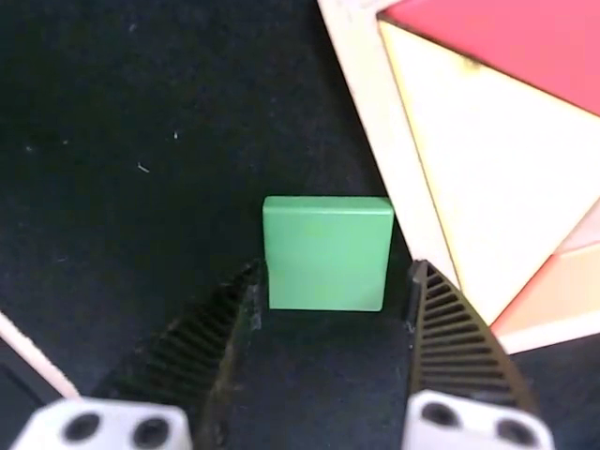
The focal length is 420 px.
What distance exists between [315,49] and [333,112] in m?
0.016

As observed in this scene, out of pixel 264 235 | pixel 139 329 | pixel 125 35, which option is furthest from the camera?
pixel 139 329

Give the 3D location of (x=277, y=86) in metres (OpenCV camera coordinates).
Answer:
(-0.004, -0.033, 0.107)

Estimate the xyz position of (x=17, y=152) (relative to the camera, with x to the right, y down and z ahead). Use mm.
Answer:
(-76, -18, 118)

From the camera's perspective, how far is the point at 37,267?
0.137m

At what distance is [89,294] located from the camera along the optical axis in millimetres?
142

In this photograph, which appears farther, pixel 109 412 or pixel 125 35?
pixel 125 35

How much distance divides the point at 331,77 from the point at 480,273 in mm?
71

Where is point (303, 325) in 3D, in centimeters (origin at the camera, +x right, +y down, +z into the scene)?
(0.3, 3.7, 14.6)

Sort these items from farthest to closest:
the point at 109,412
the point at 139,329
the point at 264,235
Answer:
the point at 139,329 > the point at 264,235 > the point at 109,412

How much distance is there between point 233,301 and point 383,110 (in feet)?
0.198

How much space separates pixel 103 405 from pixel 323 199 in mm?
73

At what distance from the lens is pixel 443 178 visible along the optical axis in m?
0.112

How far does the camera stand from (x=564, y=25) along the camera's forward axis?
93 mm

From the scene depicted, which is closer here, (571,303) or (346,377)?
(571,303)

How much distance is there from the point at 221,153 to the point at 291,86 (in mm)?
26

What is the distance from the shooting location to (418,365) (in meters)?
0.089

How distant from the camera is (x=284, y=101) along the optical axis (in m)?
0.109

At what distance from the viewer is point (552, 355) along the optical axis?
0.149 metres

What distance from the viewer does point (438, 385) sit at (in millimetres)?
83

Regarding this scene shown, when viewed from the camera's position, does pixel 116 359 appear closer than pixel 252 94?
No

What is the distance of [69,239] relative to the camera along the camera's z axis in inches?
5.17
